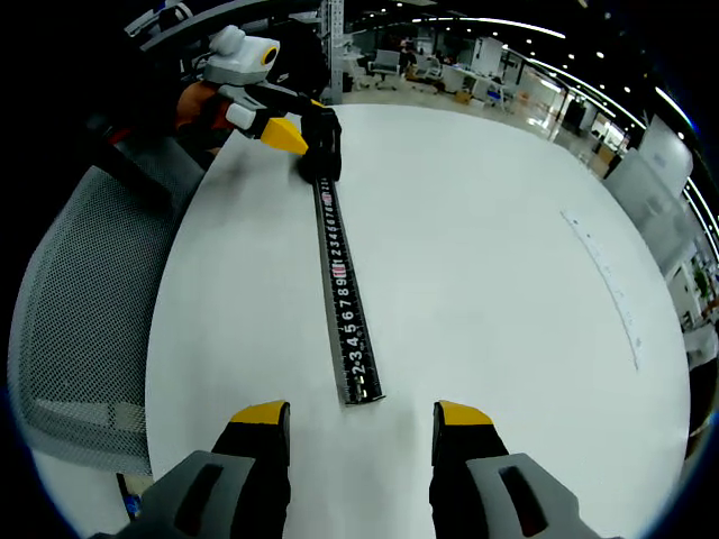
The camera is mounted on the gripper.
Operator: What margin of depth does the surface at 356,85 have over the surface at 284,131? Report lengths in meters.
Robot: 2.803m
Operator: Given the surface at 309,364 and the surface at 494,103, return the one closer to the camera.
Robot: The surface at 309,364
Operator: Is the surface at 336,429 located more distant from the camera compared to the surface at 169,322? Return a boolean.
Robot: False
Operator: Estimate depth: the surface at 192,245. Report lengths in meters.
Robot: 0.215m
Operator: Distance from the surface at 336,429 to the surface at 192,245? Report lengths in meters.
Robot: 0.237m
